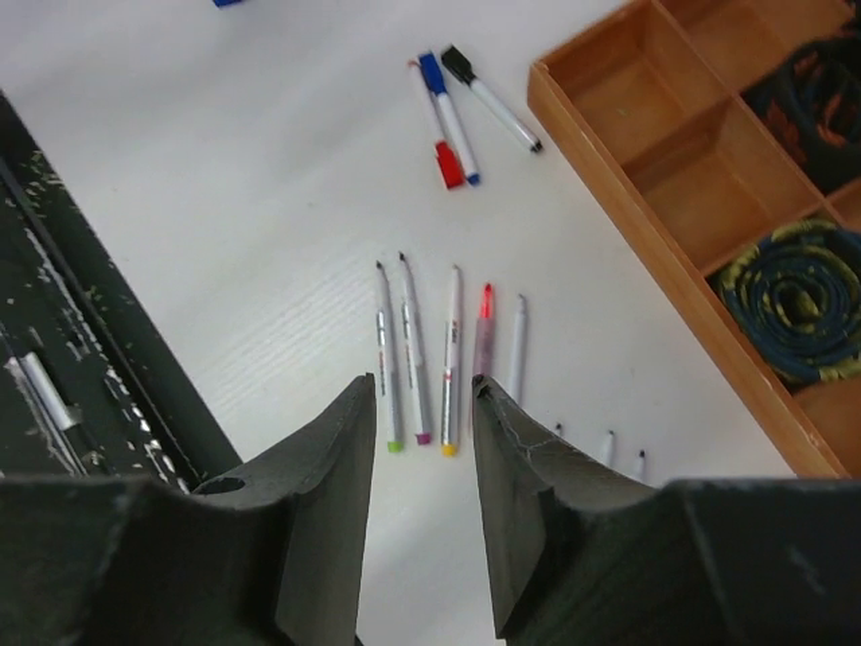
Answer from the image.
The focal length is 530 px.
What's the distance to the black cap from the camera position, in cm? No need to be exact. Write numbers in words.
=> thirty-eight centimetres
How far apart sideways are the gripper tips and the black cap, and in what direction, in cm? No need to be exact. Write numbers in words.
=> two centimetres right
